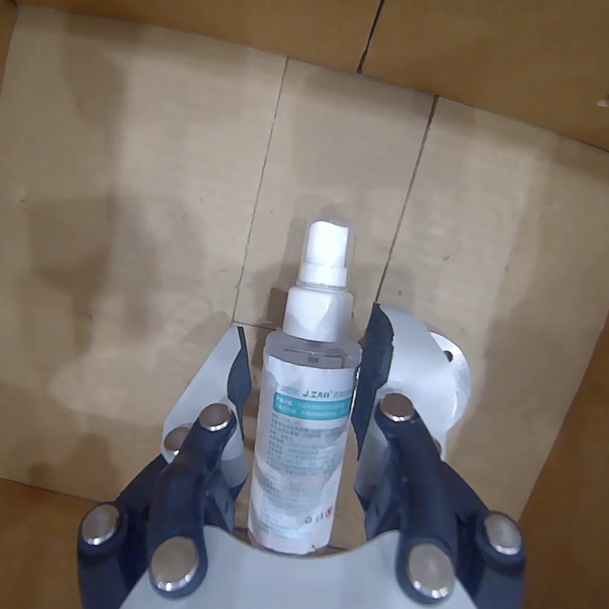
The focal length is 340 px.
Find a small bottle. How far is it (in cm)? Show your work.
Location: (311, 362)
Edges: (261, 380), (353, 395)
Size in the image = sqrt((353 - 261)^2 + (395 - 380)^2) = 93 px
Physical size: about 3.2 cm
Distance = focal length * physical size / size in the image = 340 * 3.2 / 93 = 11.7 cm
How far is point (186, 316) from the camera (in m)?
0.149
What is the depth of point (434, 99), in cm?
13.2
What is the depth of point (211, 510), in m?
0.072
